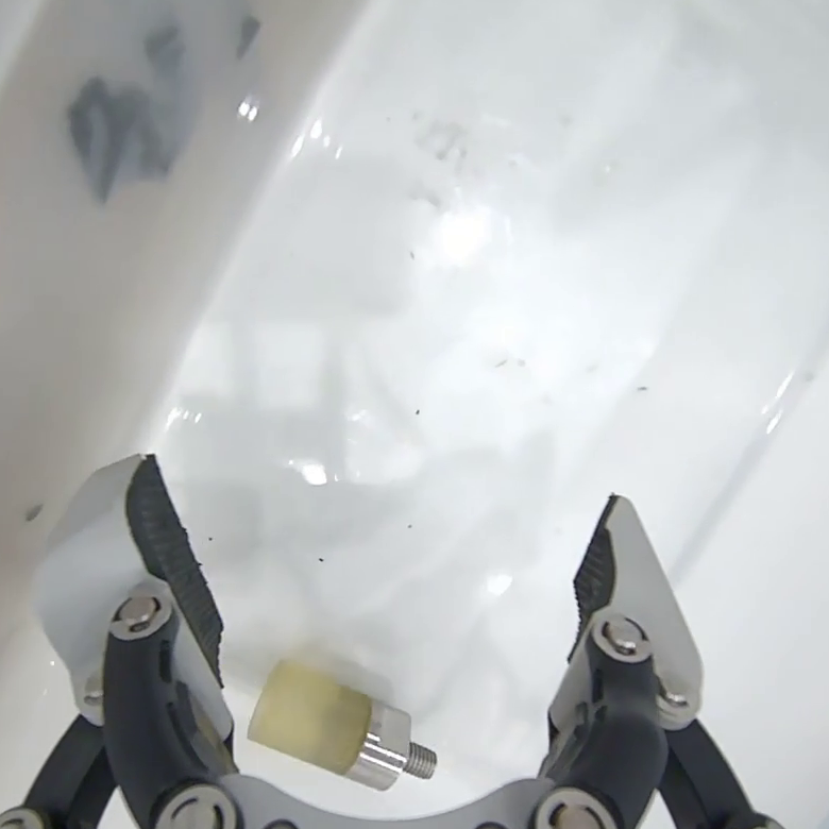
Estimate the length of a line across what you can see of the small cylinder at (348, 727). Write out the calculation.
Physical size ≈ 2.6 cm
Edge pixels: (330, 773), (362, 693)
Size in the image = √((362 - 330)² + (773 - 693)²) = 86 px
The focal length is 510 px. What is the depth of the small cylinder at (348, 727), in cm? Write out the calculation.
Distance from the camera = focal length · physical size / size in the image = 510 · 2.6 / 86 = 15.4 cm
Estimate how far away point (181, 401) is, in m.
0.142
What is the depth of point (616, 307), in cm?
15.3
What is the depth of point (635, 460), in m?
0.164
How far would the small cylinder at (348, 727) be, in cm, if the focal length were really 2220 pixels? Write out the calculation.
Distance from the camera = focal length · physical size / size in the image = 2220 · 2.6 / 86 = 67.1 cm
